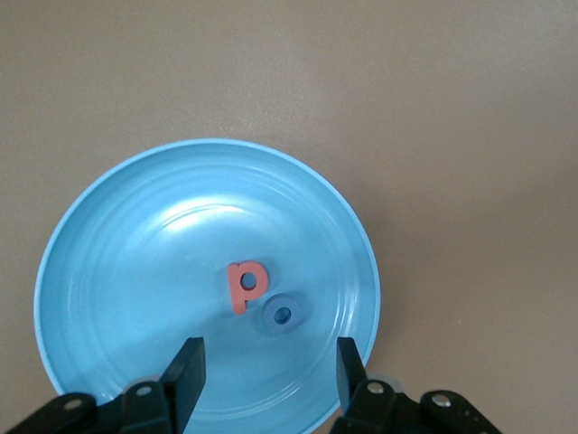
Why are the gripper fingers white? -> They're black, not white.
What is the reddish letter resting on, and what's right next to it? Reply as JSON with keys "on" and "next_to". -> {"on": "blue plate", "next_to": "small blue ring-shaped piece"}
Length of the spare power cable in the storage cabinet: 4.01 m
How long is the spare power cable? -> The spare power cable is 4.01 m long.
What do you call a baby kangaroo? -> A baby kangaroo is called a joey.
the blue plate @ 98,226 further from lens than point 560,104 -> no
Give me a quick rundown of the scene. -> A round, shiny blue plate sits on a plain tan surface with two small letter-shaped pieces on it, one reddish and one blue. Two black gripper fingers reach in from the bottom of the frame.
